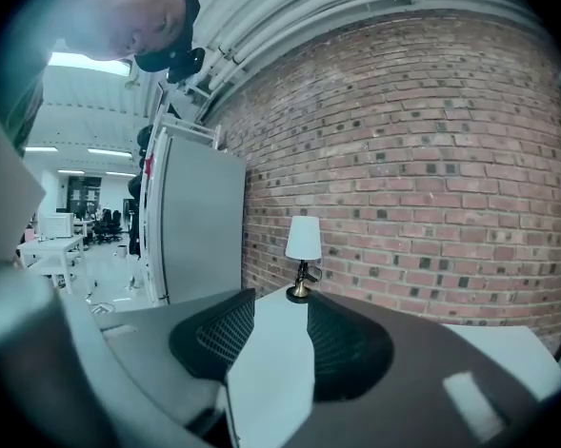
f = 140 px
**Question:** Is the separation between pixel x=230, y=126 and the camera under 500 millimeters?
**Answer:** no

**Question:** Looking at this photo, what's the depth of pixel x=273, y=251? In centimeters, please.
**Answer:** 85.3 centimeters

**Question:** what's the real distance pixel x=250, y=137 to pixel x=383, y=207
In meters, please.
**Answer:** 1.020 meters

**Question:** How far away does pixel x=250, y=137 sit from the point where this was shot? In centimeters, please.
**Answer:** 100.1 centimeters

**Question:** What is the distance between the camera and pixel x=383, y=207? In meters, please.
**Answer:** 0.485 meters

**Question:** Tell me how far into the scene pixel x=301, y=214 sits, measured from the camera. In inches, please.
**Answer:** 28.6 inches

